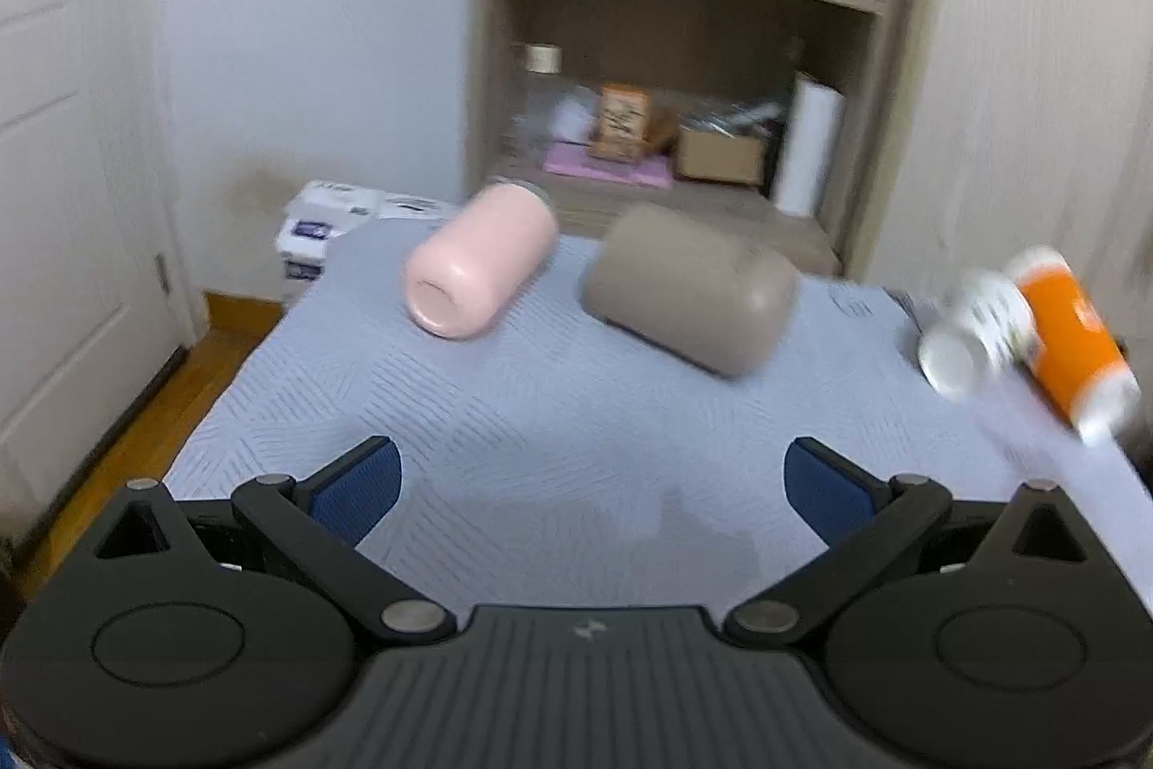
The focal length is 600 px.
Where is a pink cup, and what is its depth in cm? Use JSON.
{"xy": [464, 275], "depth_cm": 31.2}
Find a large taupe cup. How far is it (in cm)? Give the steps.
Pixel: (706, 293)
Endpoints: (603, 245), (783, 330)
Size in the image = √((783 - 603)² + (330 - 245)²) = 199 px
Actual size ≈ 11.0 cm
Depth = focal length · actual size / size in the image = 600 · 11.0 / 199 = 33.2 cm
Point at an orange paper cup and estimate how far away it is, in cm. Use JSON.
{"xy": [1082, 369], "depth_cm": 30.4}
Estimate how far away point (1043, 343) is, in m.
0.341
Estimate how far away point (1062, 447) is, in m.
0.299
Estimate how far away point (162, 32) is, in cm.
100.2
